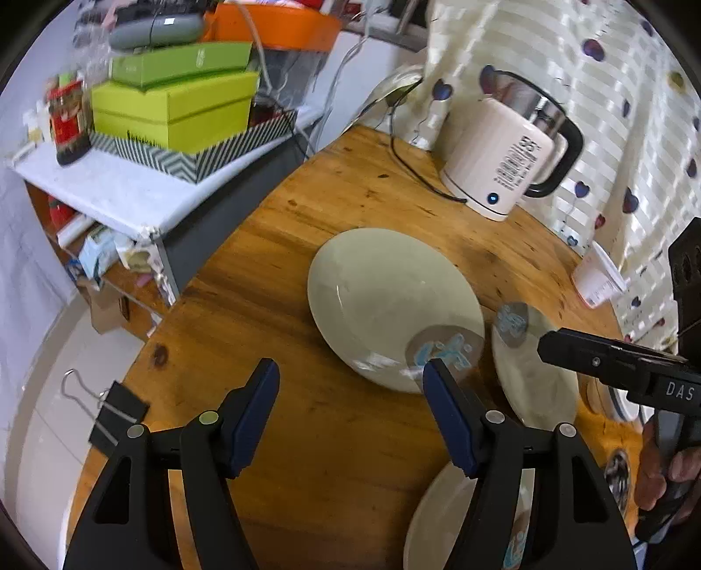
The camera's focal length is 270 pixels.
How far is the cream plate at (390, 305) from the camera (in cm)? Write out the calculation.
Actual size ≈ 14.6 cm
Opposite edges: (319, 249), (469, 369)
Size in pixels = √((469 − 319)² + (369 − 249)²) = 192 px
Depth = focal length × actual size / size in pixels = 270 × 14.6 / 192 = 20.5 cm
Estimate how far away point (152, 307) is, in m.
0.41
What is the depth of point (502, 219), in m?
0.40
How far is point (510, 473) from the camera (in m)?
0.05
